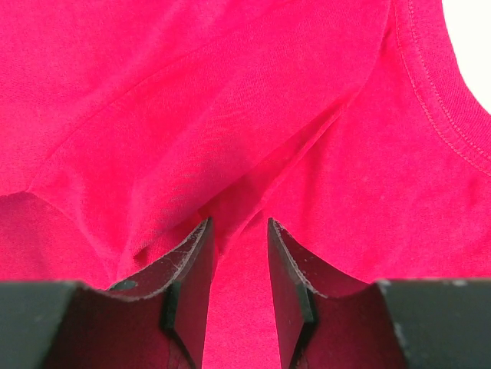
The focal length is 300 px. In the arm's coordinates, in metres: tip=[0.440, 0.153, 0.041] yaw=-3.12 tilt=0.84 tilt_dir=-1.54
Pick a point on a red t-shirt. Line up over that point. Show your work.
Red t-shirt: pixel (324, 117)
Spot straight below the gripper: (240, 222)
Error right in the image ≈ 0.045 m
Error up in the image ≈ 0.057 m
Image right, in the arm's axes = (cos(yaw), sin(yaw)) = (cos(-3.12), sin(-3.12)) = (-1.000, -0.022)
Image up, in the arm's axes = (-sin(yaw), cos(yaw)) = (0.022, -1.000)
Move = error right × image right + error up × image up = 0.045 × (-1.000, -0.022) + 0.057 × (0.022, -1.000) = (-0.044, -0.058) m
Target = tip + move = (0.440, 0.153) + (-0.044, -0.058) = (0.396, 0.095) m
Length of the move = √((-0.044)² + (-0.058)²) = 0.073 m
Lined up already (within 0.02 m)? 0.073 ≥ 0.02, so no
